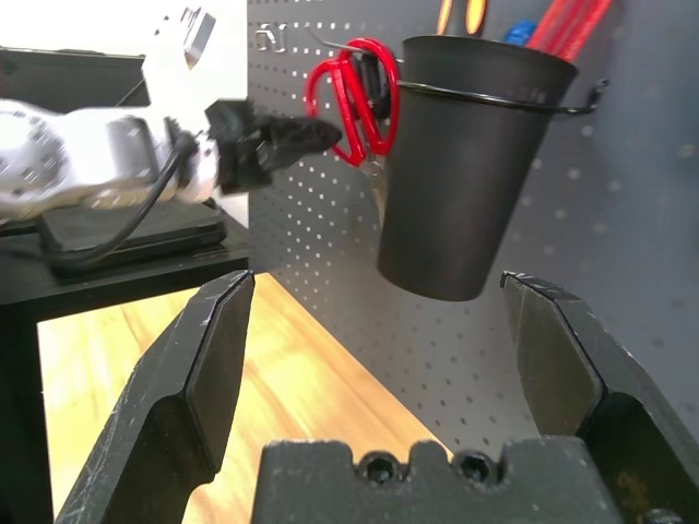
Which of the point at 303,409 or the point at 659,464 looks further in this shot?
the point at 303,409

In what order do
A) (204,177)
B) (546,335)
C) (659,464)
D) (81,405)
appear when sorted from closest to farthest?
(659,464), (546,335), (204,177), (81,405)

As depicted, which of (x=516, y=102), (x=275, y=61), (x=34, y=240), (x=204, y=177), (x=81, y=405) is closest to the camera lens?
(x=516, y=102)

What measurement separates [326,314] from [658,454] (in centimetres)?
45.7

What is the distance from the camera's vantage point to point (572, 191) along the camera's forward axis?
253 mm

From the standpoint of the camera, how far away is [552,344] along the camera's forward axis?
0.310ft

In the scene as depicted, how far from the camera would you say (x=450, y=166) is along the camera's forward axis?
7.76 inches

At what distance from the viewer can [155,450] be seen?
74 millimetres

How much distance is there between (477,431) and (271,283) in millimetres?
358

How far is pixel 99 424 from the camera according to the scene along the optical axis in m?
0.37

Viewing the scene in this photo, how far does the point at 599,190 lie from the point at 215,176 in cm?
25.0

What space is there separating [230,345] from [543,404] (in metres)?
0.07

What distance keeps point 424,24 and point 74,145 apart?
253 mm

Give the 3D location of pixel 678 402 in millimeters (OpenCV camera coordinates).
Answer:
(175, 75, 226)

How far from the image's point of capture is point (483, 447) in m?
0.35

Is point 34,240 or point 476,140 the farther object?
point 34,240

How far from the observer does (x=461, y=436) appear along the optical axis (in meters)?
0.36

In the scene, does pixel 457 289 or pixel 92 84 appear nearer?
pixel 457 289

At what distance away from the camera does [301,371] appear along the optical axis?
0.46 m

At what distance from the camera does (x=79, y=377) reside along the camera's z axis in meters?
0.41

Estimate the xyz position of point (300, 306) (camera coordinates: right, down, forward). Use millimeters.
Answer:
(-58, 61, 568)

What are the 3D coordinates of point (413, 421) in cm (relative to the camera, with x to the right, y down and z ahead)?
(6.4, 15.3, 40.5)

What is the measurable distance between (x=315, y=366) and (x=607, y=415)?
406mm
